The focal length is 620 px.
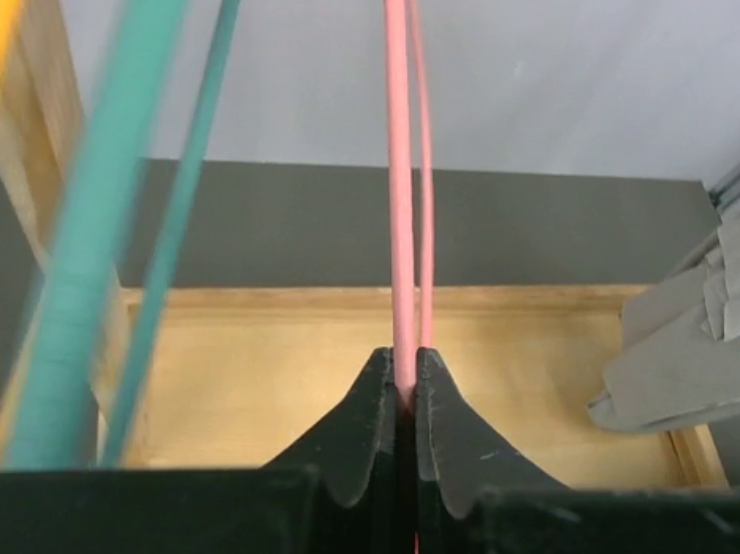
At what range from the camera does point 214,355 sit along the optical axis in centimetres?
58.3

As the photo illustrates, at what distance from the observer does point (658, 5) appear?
58.4cm

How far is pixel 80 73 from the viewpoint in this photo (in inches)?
22.32

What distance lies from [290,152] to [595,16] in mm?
346

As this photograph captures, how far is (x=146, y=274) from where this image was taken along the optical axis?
612mm

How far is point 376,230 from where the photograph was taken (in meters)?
0.698

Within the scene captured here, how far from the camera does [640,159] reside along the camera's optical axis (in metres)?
0.807

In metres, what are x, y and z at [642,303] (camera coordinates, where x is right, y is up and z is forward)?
(0.234, -0.022, 0.518)

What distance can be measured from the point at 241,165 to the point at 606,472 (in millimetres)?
508

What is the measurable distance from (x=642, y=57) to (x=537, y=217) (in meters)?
0.215

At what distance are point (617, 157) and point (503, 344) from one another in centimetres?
32.4

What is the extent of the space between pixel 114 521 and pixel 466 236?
70.4cm

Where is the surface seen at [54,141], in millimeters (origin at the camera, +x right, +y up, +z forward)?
(-78, 34, 158)

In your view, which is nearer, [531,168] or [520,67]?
[520,67]

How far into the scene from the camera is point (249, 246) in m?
0.652

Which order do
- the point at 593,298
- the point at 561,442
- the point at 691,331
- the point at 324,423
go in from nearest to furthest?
1. the point at 324,423
2. the point at 691,331
3. the point at 561,442
4. the point at 593,298

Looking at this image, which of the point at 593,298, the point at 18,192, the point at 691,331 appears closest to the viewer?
the point at 18,192

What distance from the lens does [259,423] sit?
56.2 centimetres

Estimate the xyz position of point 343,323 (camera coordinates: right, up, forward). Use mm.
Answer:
(-26, -47, 626)

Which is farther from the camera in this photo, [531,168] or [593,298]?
[531,168]

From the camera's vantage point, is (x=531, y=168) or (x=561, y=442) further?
(x=531, y=168)

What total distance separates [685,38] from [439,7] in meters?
0.274

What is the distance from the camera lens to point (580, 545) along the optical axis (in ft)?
0.100
